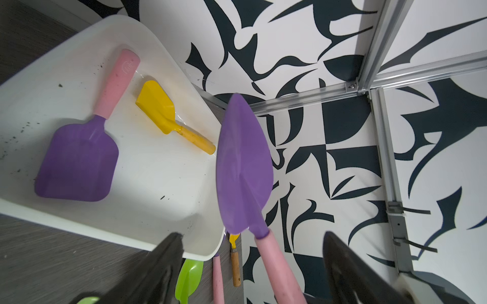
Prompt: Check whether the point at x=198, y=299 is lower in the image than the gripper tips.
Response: Yes.

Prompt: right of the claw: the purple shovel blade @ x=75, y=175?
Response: No.

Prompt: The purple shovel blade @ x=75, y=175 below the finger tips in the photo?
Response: No.

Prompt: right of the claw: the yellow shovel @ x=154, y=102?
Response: No.

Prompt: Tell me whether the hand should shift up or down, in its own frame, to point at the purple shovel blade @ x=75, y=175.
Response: down

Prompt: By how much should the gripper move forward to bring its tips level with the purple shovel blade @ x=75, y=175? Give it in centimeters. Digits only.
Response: 10.0

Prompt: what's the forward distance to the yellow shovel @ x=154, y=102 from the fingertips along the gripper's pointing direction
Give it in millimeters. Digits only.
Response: 231

